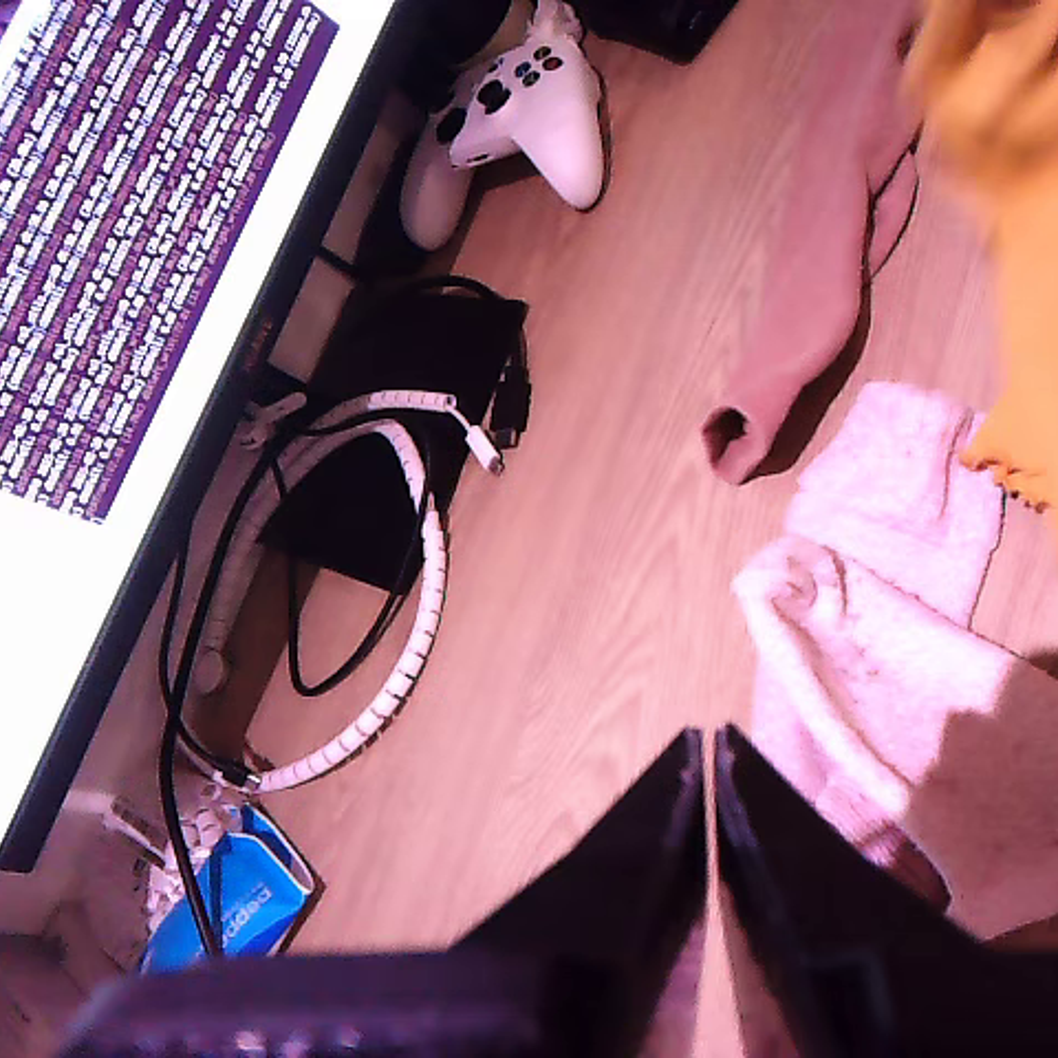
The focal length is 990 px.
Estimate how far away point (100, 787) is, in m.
0.594
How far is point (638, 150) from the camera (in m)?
0.564
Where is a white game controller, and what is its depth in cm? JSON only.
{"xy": [516, 113], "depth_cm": 56.1}
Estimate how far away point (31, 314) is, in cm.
42.8
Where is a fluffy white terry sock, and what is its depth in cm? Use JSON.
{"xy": [924, 686], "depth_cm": 32.7}
